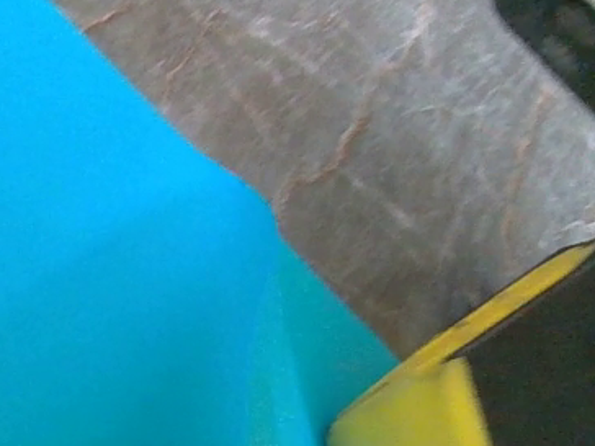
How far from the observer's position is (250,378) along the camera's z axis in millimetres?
125

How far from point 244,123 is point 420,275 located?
5.7cm

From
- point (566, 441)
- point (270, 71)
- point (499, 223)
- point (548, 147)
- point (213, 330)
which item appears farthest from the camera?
point (548, 147)

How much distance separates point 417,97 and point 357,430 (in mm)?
92

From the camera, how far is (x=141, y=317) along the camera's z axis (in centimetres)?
11.5

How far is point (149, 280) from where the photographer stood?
0.118 metres

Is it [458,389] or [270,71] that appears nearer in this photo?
[458,389]

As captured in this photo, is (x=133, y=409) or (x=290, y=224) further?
(x=290, y=224)

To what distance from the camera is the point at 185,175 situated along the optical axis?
12.9cm

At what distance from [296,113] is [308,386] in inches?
2.43

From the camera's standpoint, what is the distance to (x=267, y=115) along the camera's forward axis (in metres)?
0.145

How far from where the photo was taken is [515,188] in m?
0.188

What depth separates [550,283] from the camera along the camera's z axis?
10.7 cm

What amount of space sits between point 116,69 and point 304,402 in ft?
0.252

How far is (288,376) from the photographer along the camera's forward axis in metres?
0.130

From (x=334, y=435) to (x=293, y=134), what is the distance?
2.62 inches

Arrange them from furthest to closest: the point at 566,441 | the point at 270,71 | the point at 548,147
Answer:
the point at 548,147
the point at 270,71
the point at 566,441

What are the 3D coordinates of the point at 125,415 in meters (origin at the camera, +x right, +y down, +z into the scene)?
(-0.030, 0.034, 0.109)

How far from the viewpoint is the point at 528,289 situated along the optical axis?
12.1cm

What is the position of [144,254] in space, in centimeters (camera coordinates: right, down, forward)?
(-2.9, 0.6, 11.9)

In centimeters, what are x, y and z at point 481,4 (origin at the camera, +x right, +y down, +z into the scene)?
(5.4, -6.5, 20.0)

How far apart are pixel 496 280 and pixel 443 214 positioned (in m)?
0.024
